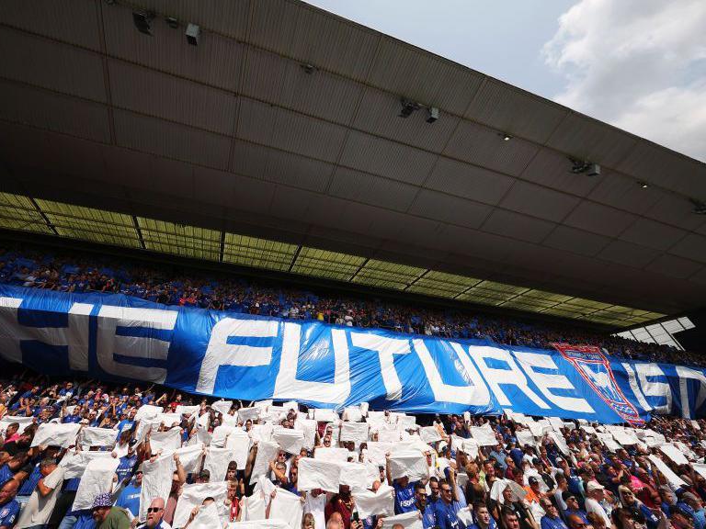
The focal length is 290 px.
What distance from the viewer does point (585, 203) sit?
1203 centimetres

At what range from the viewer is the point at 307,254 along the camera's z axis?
14810mm

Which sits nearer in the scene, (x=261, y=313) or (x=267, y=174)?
(x=267, y=174)

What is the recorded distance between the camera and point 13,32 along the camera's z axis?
6045 millimetres

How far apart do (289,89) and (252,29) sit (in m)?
1.54

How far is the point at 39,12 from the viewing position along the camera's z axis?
5861mm

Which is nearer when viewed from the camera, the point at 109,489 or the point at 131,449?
the point at 109,489

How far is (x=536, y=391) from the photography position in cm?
1116

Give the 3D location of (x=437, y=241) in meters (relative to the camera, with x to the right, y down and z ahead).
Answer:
(3.66, -1.03, 13.65)

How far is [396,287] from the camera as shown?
61.0ft

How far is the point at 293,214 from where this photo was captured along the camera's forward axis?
38.6ft

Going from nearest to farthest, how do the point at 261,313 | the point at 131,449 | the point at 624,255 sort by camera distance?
the point at 131,449, the point at 261,313, the point at 624,255

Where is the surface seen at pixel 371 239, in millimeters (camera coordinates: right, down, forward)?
(710, -1167, 13431)

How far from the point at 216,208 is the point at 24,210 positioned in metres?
8.94

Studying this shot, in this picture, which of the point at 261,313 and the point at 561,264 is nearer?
the point at 261,313

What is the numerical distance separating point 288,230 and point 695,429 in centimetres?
1742

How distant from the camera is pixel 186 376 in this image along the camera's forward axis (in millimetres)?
7624

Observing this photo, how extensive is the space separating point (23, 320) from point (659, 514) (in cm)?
1402

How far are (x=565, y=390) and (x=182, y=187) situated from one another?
1626 centimetres

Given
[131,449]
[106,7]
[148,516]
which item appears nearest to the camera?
[148,516]

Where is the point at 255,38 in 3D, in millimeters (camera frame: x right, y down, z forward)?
(-2509, -5657, 6963)

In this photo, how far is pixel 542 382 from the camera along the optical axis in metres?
11.7

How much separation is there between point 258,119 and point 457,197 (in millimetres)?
7603
